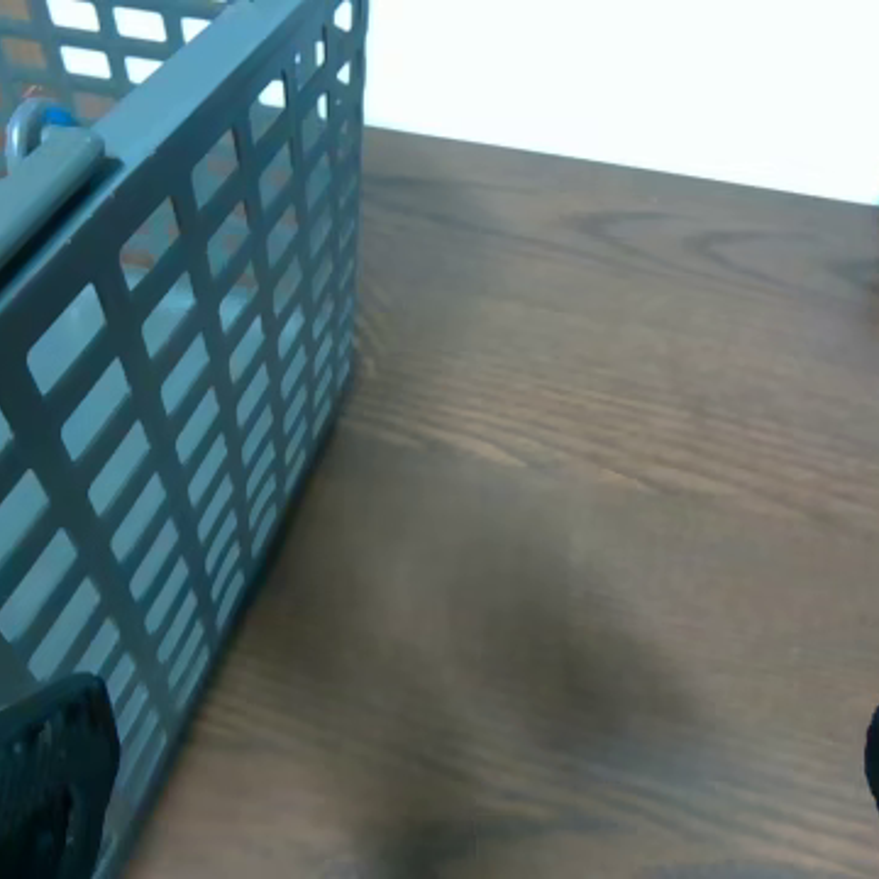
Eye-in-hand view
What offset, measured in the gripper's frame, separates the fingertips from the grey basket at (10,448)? Estimate: 3.7 inches left, 0.1 inches up and 2.7 inches forward.
